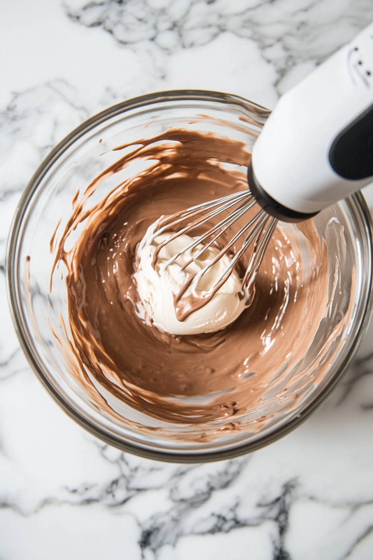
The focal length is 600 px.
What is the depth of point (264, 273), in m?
0.420
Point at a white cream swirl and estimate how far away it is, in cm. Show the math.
Position in the image: (172, 281)
Endpoints: (137, 257), (235, 318)
Size in pixels = sqrt((235 - 137)^2 + (318 - 257)^2) = 115 px
Physical size ≈ 7.7 cm
Depth = focal length * physical size / size in pixels = 600 * 7.7 / 115 = 40.2 cm
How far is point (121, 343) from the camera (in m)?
0.407
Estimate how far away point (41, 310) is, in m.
0.380
